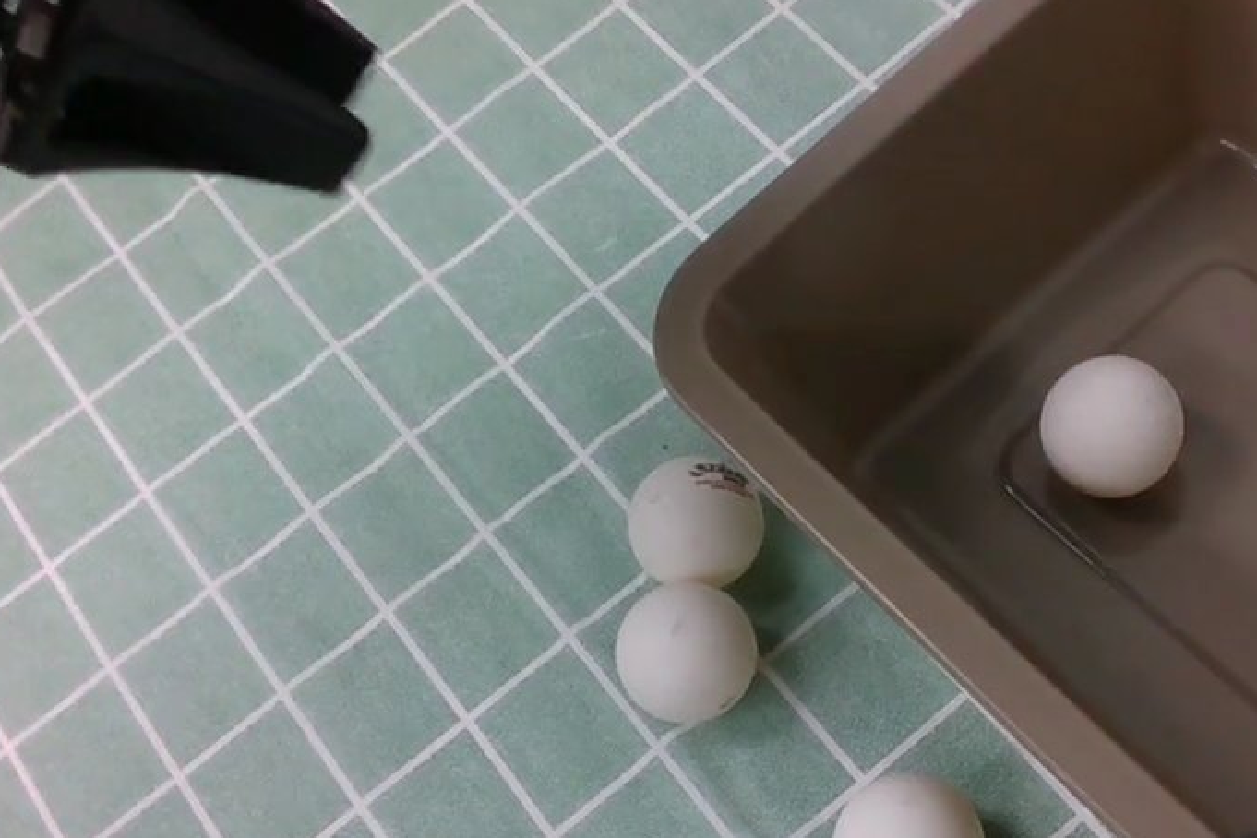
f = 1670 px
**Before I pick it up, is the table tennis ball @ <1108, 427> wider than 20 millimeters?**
Yes

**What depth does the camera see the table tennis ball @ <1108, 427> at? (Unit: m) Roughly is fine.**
0.47 meters or so.

